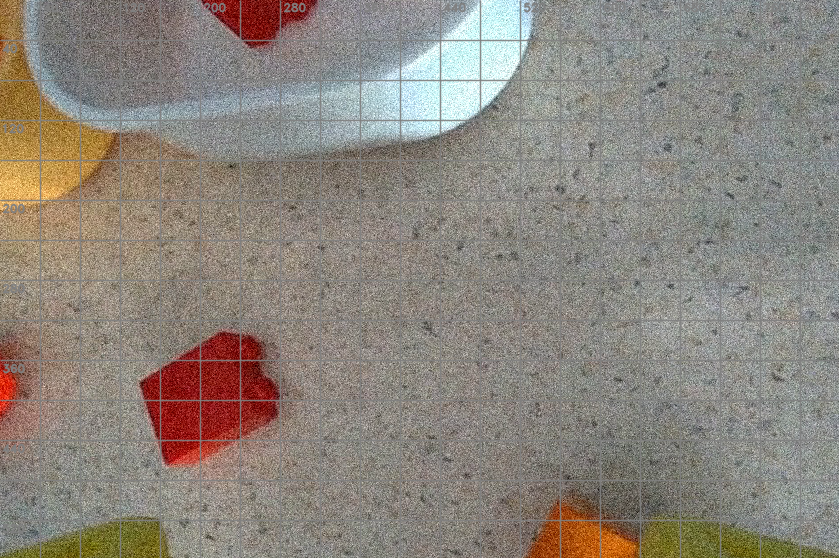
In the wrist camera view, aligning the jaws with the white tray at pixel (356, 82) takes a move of 1.1 cm to the left and 4.3 cm up.
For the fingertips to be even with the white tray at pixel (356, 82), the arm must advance 10.9 cm.
